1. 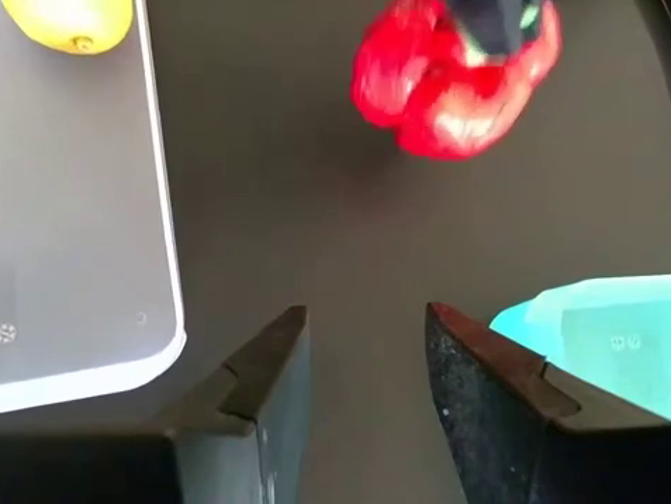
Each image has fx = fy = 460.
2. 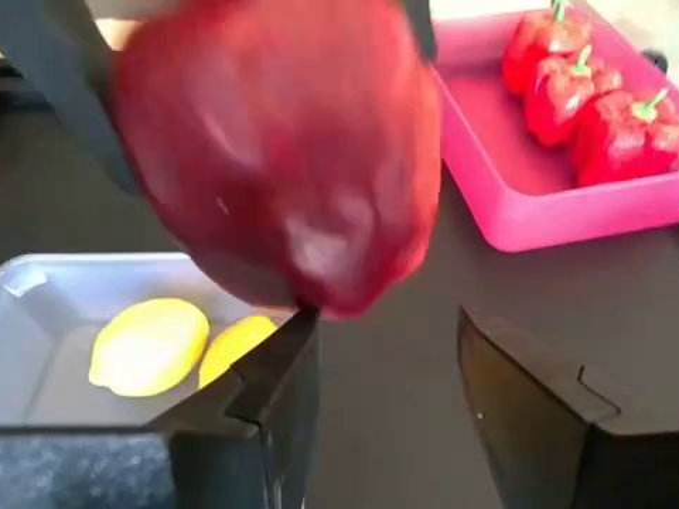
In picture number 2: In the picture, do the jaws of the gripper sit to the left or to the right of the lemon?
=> right
